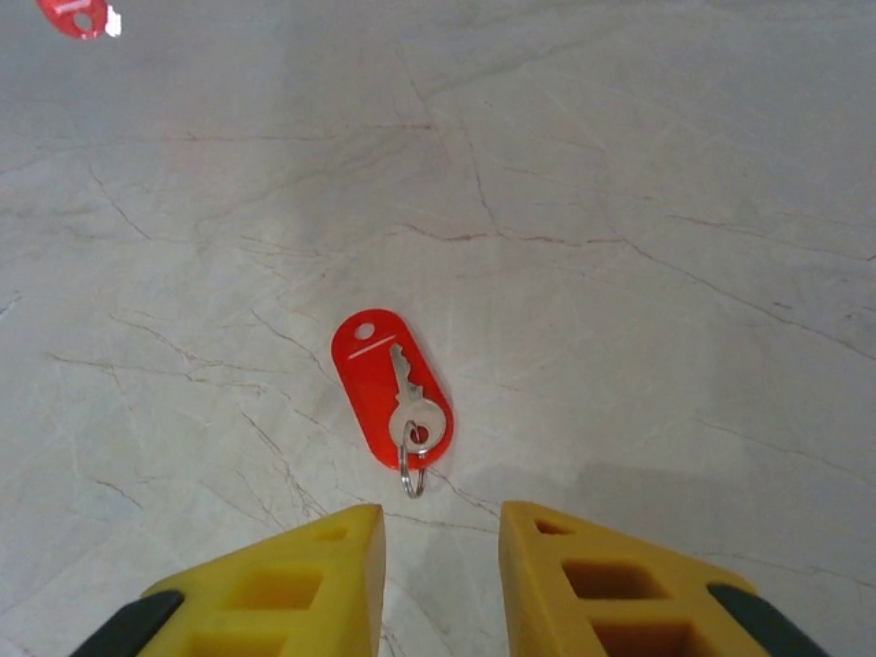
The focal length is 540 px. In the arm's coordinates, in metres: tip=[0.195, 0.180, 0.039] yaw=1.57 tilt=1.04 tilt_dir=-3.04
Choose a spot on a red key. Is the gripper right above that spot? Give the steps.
Red key: pixel (389, 389)
Where the gripper would land: (462, 561)
Offset right in the picture ≈ -0.017 m
Offset up in the picture ≈ 0.042 m
Picture right, in the arm's axes = (cos(yaw), sin(yaw)) = (cos(1.57), sin(1.57)) = (0.001, 1.000)
Picture up, in the arm's axes = (-sin(yaw), cos(yaw)) = (-1.000, 0.001)
Move = offset right · picture right + offset up · picture up = -0.017 · (0.001, 1.000) + 0.042 · (-1.000, 0.001) = (-0.042, -0.017) m
New position = tip + move = (0.195, 0.180) + (-0.042, -0.017) = (0.153, 0.163) m
Distance to move = √((-0.042)² + (-0.017)²) = 0.045 m
Lined up (within 0.02 m)? 0.045 ≥ 0.02, so no
